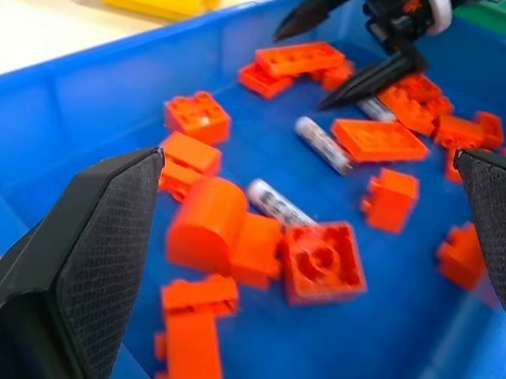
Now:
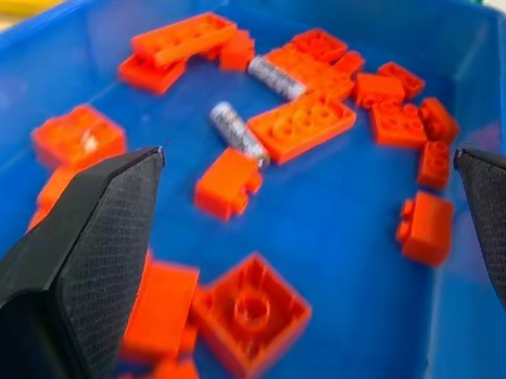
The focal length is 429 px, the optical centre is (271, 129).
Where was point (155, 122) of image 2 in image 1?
[256, 119]
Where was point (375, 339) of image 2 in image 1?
[396, 331]
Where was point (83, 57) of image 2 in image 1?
[212, 57]
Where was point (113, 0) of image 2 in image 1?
[244, 17]
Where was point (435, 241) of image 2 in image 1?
[471, 266]
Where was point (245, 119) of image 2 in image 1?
[331, 133]
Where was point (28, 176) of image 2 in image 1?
[154, 137]
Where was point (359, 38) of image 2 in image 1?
[456, 85]
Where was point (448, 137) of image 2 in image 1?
out of view
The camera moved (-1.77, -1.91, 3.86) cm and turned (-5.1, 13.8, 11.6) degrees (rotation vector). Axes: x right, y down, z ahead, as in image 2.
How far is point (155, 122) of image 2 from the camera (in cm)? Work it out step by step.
Match in image 1: (256, 119)
Lens distortion: small
Corrected for the turn = (256, 119) rotated by (5.1, -13.8, -11.6) degrees = (144, 94)
Disparity in y = 94 − 122 = -28 px
Pixels from centre = 94 − 129 = -35 px
Depth = (focal length × move down − pixels from centre × move ahead) / disparity = (429 × (-1.91) − (-35) × 3.86) / (-28) = (-819.39 − (-135.1)) / (-28) = -684.29 / (-28) = 24.4 cm
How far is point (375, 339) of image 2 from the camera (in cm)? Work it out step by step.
Match in image 1: (396, 331)
Lens distortion: small
Corrected for the turn = (396, 331) rotated by (5.1, -13.8, -11.6) degrees = (318, 261)
Disparity in y = 261 − 339 = -78 px
Pixels from centre = 261 − 129 = 132 px
Depth = (focal length × move down − pixels from centre × move ahead) / disparity = (429 × (-1.91) − 132 × 3.86) / (-78) = (-819.39 − 509.52) / (-78) = -1328.91 / (-78) = 17.0 cm
